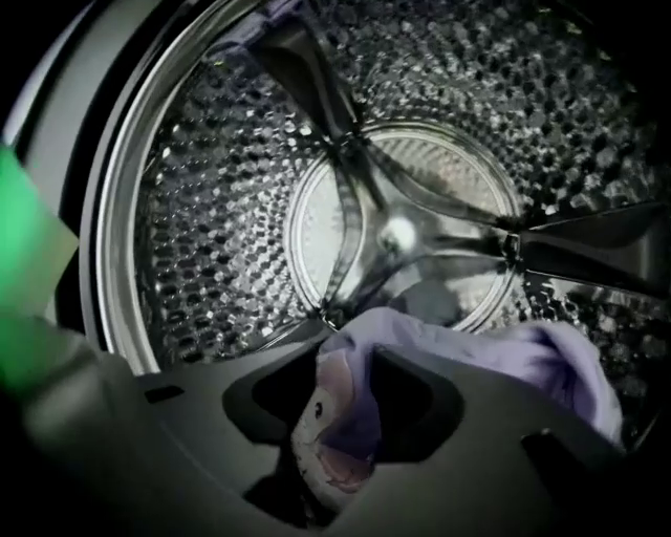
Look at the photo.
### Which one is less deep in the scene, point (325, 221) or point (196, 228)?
Point (196, 228).

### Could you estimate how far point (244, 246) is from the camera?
Roughly 265 millimetres.

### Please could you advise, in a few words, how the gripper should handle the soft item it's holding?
Grip firmly and pull out slowly, avoiding snags.

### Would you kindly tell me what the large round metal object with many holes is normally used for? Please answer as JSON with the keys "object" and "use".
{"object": "perforated metal drum", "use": "tumbling laundry while it is washed or dried"}

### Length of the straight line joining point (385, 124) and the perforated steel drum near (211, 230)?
Roughly 422 millimetres.

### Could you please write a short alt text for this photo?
Gripper holding fabric inside a washer or dryer

